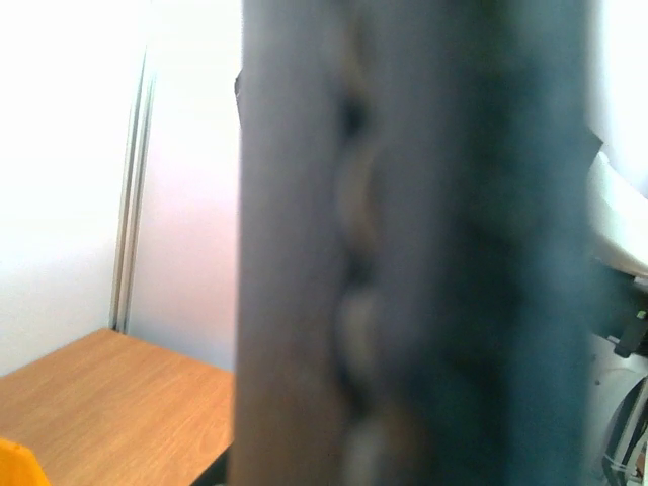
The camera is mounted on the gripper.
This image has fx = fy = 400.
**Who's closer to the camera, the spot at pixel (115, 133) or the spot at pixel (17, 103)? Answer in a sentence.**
Checking the spot at pixel (115, 133) against the spot at pixel (17, 103), the one with less depth is the spot at pixel (17, 103).

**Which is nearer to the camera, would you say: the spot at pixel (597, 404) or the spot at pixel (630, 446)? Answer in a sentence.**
In the depth comparison of the spot at pixel (597, 404) and the spot at pixel (630, 446), the closer one is the spot at pixel (597, 404).

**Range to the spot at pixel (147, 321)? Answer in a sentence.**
The distance from the camera to the spot at pixel (147, 321) is 87.9 centimeters.

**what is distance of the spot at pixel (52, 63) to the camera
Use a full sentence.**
The camera's distance to the spot at pixel (52, 63) comes out to 59.9 centimeters.

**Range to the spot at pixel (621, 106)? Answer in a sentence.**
From the lens, the spot at pixel (621, 106) is about 59.7 centimeters away.

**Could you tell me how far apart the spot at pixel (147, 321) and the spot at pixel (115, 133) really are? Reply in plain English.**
Straight-line distance, the spot at pixel (147, 321) to the spot at pixel (115, 133): 40.6 centimeters.

